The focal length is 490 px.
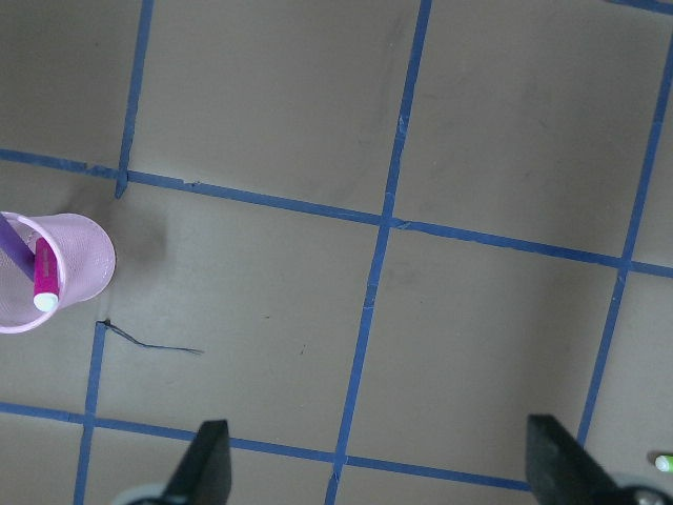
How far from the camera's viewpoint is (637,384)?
19.26 inches

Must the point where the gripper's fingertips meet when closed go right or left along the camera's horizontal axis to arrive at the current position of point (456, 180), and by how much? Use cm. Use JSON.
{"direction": "right", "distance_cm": 9.9}

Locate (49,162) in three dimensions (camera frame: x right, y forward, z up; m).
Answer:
(-0.262, 0.443, 0.082)

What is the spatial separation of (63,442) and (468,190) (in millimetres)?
459

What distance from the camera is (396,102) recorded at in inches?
17.68

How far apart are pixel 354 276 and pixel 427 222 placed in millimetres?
85

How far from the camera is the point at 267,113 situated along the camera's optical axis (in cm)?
44.6

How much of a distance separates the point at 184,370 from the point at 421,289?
9.45 inches

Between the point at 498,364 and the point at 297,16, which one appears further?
the point at 498,364

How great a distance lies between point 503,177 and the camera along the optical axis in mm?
461

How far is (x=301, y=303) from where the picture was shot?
0.467 m

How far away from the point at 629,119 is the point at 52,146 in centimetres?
53.4

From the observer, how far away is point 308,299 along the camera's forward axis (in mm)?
466

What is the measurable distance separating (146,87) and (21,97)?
0.367 feet

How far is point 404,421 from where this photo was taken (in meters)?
0.484

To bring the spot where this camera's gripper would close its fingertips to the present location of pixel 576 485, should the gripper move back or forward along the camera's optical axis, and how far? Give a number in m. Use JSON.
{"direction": "back", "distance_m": 0.047}

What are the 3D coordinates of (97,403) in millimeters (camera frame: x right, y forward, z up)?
(-232, 470, -145)

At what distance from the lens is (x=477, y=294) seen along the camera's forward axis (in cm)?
47.2

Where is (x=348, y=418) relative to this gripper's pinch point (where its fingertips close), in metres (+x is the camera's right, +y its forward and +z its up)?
(-0.002, 0.321, -0.105)

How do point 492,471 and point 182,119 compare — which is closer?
point 182,119

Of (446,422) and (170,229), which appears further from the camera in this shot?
(446,422)

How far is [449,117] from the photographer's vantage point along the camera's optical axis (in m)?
0.452

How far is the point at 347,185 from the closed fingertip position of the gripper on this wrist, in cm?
31.9

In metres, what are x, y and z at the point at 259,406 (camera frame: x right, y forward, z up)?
(-0.077, 0.476, -0.150)

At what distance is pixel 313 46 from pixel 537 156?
0.231 metres
